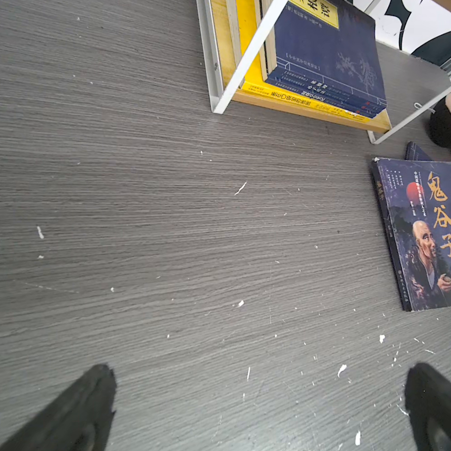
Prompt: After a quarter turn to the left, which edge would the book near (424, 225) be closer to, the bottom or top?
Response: top

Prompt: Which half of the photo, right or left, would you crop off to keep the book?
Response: left

